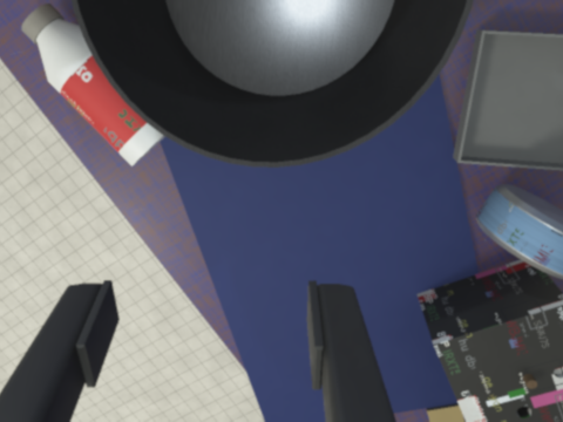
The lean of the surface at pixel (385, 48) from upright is 23°.
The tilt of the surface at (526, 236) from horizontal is 34°.
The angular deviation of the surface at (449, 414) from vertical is 89°.
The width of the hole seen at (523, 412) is 1 cm.
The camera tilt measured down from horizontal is 69°.
